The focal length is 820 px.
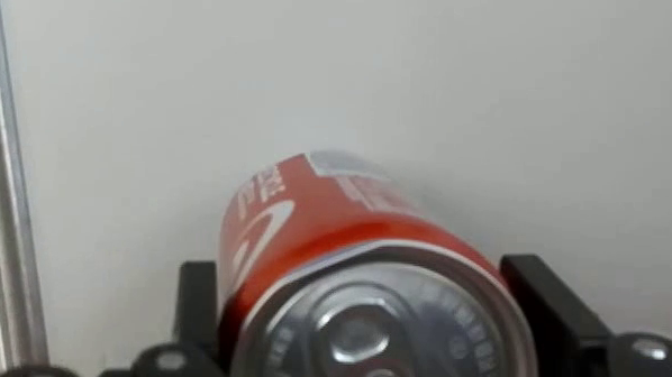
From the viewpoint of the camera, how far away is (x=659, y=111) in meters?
0.27

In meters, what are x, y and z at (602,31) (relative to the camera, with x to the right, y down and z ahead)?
(0.077, -0.046, 0.261)

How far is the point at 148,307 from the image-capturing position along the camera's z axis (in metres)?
0.27

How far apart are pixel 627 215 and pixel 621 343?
0.478 feet

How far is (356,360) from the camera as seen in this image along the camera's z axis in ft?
0.47

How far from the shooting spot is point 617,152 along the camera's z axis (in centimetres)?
26.8

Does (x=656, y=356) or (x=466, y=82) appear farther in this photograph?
(x=466, y=82)

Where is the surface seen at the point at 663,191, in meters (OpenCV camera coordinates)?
(0.099, 0.001, 0.272)

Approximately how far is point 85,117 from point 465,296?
5.97 inches

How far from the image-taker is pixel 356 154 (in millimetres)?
261

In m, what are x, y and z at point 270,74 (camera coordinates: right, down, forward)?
(-0.021, -0.035, 0.255)

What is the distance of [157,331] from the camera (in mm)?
268

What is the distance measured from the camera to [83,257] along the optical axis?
0.856 ft

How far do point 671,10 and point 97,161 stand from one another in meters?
0.18

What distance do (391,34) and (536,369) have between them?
5.19 inches

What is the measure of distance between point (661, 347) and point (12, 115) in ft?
0.64

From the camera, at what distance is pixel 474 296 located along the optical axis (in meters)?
0.15

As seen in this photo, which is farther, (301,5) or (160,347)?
(301,5)

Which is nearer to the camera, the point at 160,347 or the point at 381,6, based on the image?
the point at 160,347

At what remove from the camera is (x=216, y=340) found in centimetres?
13.2

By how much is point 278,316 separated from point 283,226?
2.5 cm
